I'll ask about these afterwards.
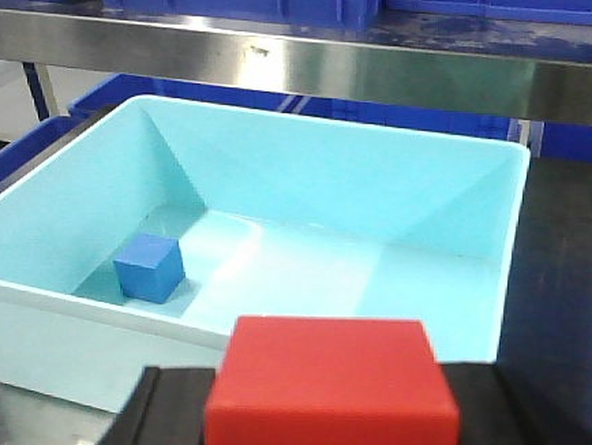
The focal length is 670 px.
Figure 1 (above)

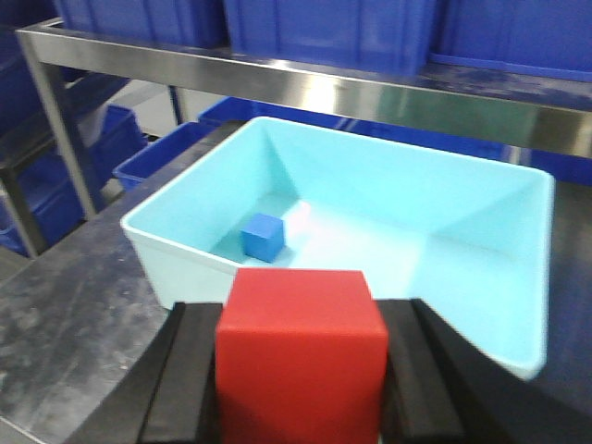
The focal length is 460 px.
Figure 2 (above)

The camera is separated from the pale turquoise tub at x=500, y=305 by 0.43 m.
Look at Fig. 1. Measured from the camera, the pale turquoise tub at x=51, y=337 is 0.38 m away.
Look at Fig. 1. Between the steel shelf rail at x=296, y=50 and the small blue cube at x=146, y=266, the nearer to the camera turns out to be the small blue cube.
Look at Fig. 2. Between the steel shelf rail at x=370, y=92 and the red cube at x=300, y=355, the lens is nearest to the red cube.
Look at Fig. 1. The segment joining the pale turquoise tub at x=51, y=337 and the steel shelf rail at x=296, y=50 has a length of 0.39 m.
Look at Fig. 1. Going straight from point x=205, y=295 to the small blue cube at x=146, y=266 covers 0.05 m.
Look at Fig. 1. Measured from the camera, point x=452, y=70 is 0.62 m away.
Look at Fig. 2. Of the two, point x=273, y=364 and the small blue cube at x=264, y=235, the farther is the small blue cube at x=264, y=235.
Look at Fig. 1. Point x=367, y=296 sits 0.49 m from the camera.
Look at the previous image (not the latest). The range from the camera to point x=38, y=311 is 0.37 m.
